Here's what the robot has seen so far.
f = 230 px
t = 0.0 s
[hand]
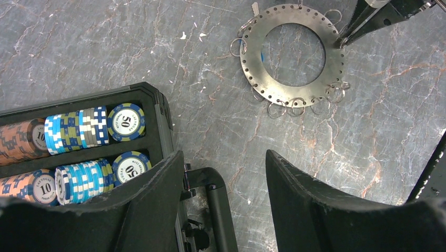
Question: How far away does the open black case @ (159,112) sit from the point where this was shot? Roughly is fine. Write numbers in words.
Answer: twenty-three centimetres

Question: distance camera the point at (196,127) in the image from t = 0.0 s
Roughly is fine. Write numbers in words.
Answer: twenty-eight centimetres

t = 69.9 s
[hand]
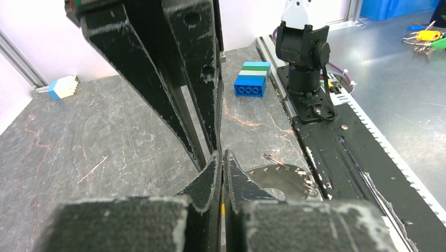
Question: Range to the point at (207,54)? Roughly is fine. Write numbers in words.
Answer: twelve centimetres

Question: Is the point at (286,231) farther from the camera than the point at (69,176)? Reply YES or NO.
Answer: NO

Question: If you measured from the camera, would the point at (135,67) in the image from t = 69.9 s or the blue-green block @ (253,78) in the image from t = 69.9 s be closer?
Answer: the point at (135,67) in the image from t = 69.9 s

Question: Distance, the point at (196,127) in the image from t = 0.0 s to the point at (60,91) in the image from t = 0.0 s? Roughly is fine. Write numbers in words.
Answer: eighteen centimetres

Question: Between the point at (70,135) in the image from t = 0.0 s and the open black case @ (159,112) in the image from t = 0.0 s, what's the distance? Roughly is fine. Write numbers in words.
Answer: nine centimetres

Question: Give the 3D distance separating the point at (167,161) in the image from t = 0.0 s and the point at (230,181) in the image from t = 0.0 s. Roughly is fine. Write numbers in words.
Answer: seventeen centimetres

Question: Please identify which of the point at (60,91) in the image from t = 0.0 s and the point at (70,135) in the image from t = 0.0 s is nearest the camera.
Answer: the point at (70,135) in the image from t = 0.0 s

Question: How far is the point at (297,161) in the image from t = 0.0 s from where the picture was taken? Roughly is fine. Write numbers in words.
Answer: twenty-eight centimetres

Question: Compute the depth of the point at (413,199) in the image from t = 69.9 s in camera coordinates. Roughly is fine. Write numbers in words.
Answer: thirty centimetres

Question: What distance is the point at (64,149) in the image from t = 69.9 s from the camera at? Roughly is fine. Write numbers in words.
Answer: forty-nine centimetres

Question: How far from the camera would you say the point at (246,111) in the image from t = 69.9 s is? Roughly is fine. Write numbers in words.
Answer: forty-eight centimetres

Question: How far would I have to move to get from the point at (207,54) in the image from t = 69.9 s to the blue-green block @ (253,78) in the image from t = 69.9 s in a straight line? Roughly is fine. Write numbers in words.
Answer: forty centimetres

